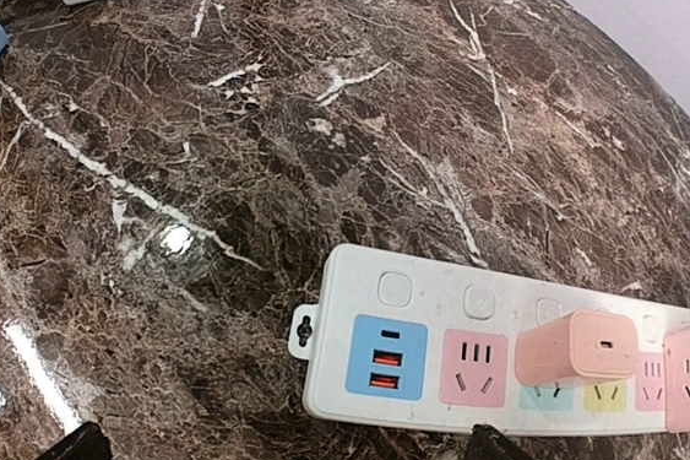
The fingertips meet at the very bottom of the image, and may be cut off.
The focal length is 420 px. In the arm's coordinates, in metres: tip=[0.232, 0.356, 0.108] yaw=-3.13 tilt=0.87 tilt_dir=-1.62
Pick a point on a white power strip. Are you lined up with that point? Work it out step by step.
White power strip: pixel (387, 335)
Spot straight below the gripper: (276, 437)
Gap right in the image ≈ 0.046 m
Gap up in the image ≈ 0.042 m
Image right, in the arm's axes = (cos(yaw), sin(yaw)) = (cos(-3.13), sin(-3.13)) = (-1.000, -0.012)
Image up, in the arm's axes = (-sin(yaw), cos(yaw)) = (0.012, -1.000)
Move = gap right × image right + gap up × image up = 0.046 × (-1.000, -0.012) + 0.042 × (0.012, -1.000) = (-0.045, -0.043) m
Target = tip + move = (0.232, 0.356) + (-0.045, -0.043) = (0.187, 0.313) m
Length of the move = √((-0.045)² + (-0.043)²) = 0.062 m
Lined up (within 0.02 m)? 0.062 ≥ 0.02, so no
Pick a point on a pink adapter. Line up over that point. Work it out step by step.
Pink adapter: pixel (588, 344)
Spot straight below the gripper: (276, 437)
Gap right in the image ≈ 0.119 m
Gap up in the image ≈ 0.026 m
Image right, in the arm's axes = (cos(yaw), sin(yaw)) = (cos(-3.13), sin(-3.13)) = (-1.000, -0.012)
Image up, in the arm's axes = (-sin(yaw), cos(yaw)) = (0.012, -1.000)
Move = gap right × image right + gap up × image up = 0.119 × (-1.000, -0.012) + 0.026 × (0.012, -1.000) = (-0.119, -0.027) m
Target = tip + move = (0.232, 0.356) + (-0.119, -0.027) = (0.113, 0.329) m
Length of the move = √((-0.119)² + (-0.027)²) = 0.122 m
Lined up before moving (within 0.02 m)? 0.122 ≥ 0.02, so no
